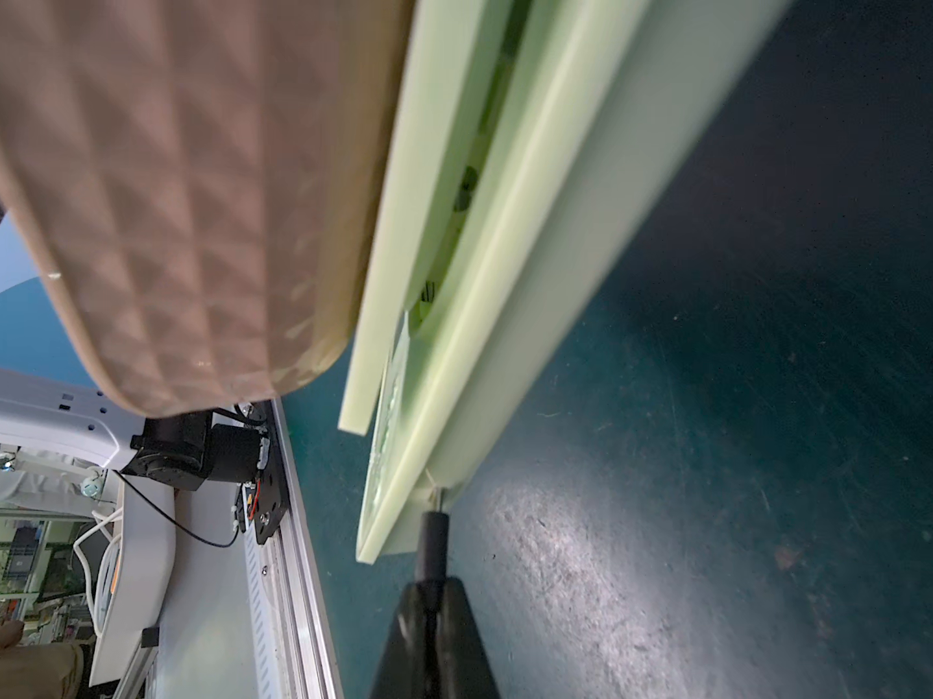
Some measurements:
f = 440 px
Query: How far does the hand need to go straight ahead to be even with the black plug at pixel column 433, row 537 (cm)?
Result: Roughly 0.7 centimeters.
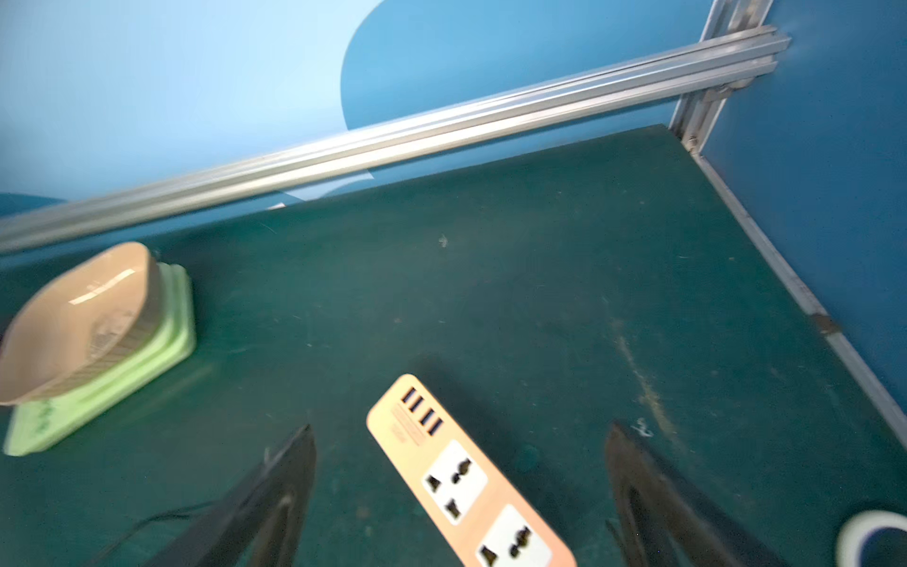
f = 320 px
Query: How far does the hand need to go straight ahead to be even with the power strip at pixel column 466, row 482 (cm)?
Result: Roughly 6.8 centimeters.
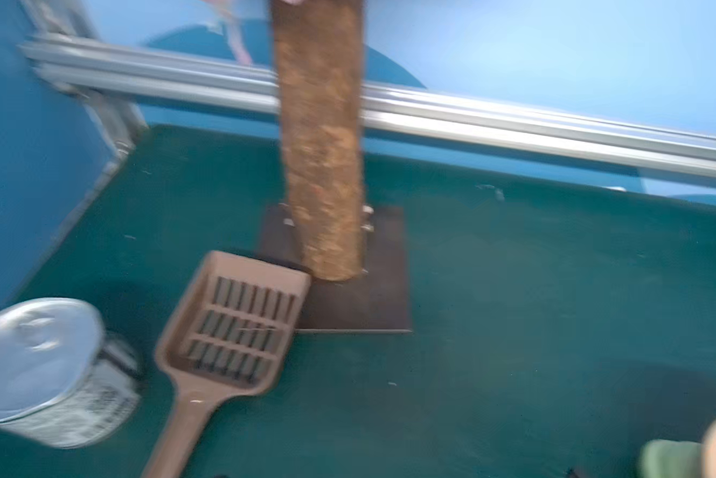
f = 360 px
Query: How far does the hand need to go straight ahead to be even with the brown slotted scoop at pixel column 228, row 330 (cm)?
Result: Roughly 17.0 centimeters.
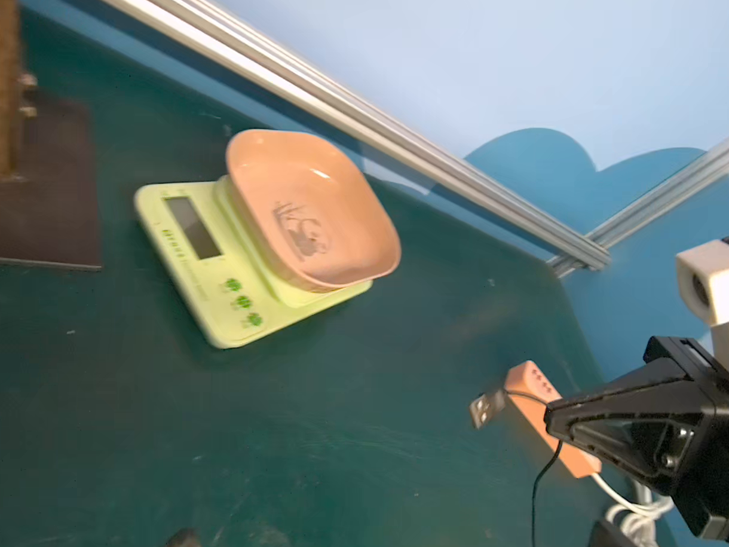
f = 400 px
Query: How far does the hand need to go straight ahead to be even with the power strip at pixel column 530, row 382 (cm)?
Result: Roughly 33.3 centimeters.
